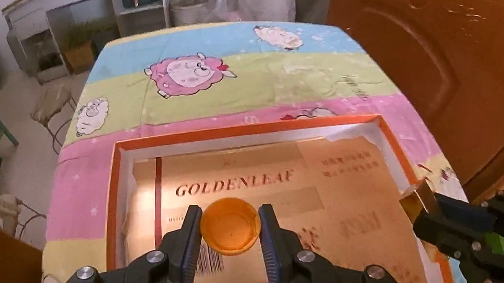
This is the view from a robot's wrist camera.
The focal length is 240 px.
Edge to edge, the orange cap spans 0.030 metres.
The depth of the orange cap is 0.115 metres.
